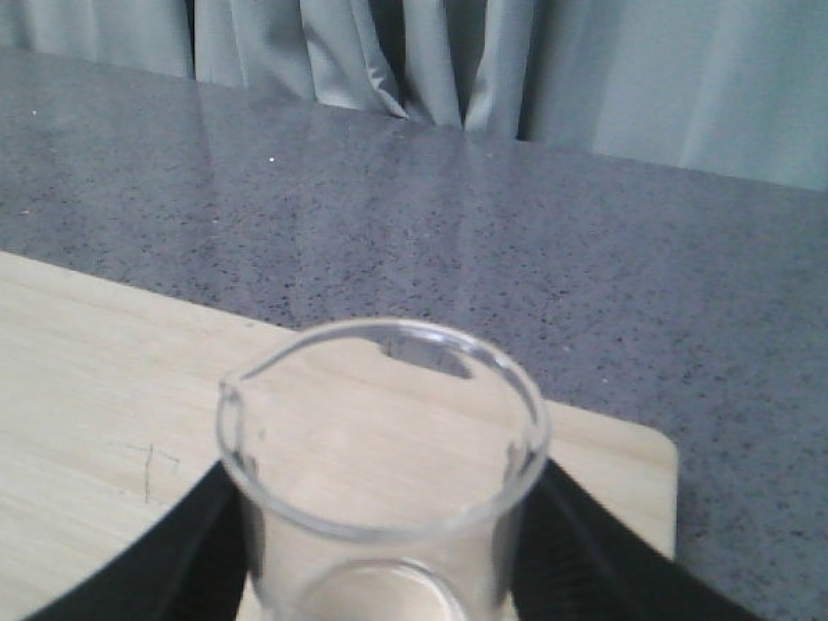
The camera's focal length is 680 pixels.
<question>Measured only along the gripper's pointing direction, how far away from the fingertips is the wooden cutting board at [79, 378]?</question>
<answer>The wooden cutting board is 84 mm ahead.</answer>
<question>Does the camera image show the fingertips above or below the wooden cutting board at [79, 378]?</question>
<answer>In the camera image, the fingertips are below the wooden cutting board at [79, 378].</answer>
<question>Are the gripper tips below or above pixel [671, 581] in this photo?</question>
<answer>The gripper tips appear above pixel [671, 581] in the photo.</answer>
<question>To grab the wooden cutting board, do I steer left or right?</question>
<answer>It's left for the wooden cutting board.</answer>
